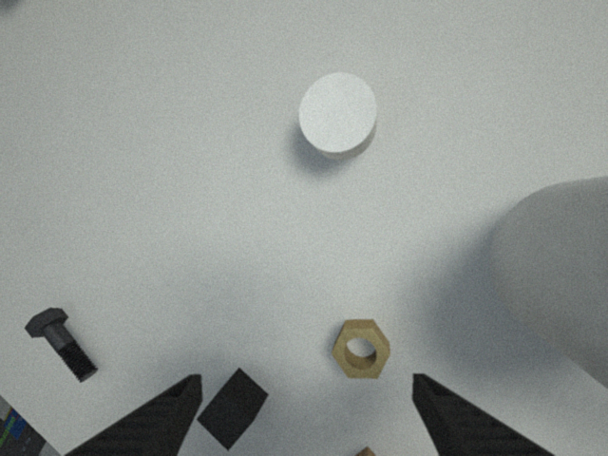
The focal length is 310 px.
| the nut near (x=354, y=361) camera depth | 161 mm |
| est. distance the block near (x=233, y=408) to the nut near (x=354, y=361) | 68 mm |
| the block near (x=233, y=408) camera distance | 160 mm |
